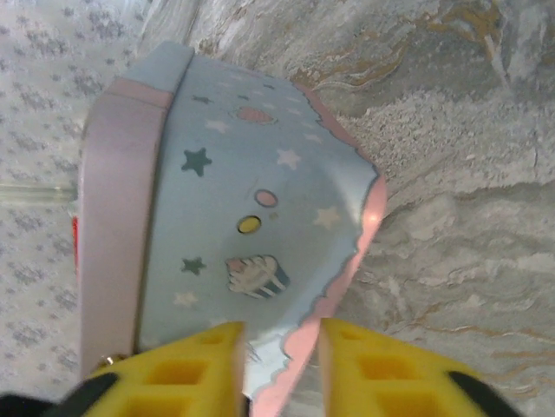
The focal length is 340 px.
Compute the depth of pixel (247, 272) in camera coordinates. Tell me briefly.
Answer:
Approximately 8.9 centimeters.
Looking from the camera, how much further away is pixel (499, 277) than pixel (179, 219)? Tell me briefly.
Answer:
Estimated 4.9 centimeters.
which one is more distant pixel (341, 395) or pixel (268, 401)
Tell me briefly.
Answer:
Pixel (268, 401).
